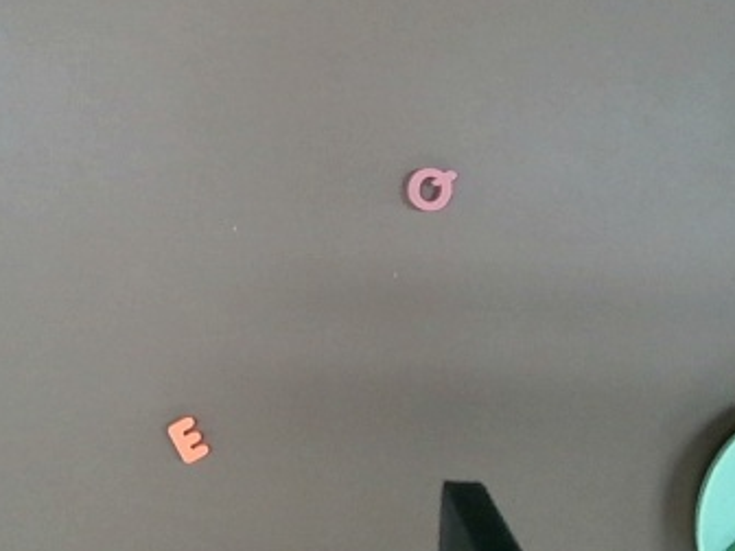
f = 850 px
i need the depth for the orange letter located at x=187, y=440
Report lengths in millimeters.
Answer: About 632 mm from the camera.
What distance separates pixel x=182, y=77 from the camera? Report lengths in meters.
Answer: Estimated at 0.609 m.
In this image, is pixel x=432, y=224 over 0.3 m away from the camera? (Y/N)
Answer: Y.
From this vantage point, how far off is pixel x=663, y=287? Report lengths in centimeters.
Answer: Around 70.3 cm.
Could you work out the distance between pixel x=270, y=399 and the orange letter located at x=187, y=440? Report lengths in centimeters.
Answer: Just about 6.9 cm.
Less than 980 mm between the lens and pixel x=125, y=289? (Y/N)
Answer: Y.
